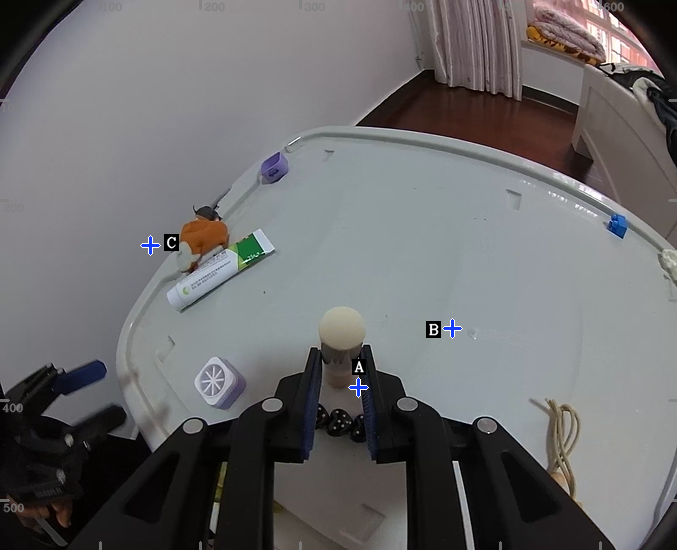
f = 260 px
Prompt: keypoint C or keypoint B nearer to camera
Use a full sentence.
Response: From the camera's viewpoint, the closer of keypoint C and keypoint B is keypoint B.

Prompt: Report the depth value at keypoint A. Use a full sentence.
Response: The estimated depth of keypoint A from the camera is 15.4 cm.

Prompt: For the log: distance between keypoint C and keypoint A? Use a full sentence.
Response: The direct distance between keypoint C and keypoint A works out to 49.9 cm.

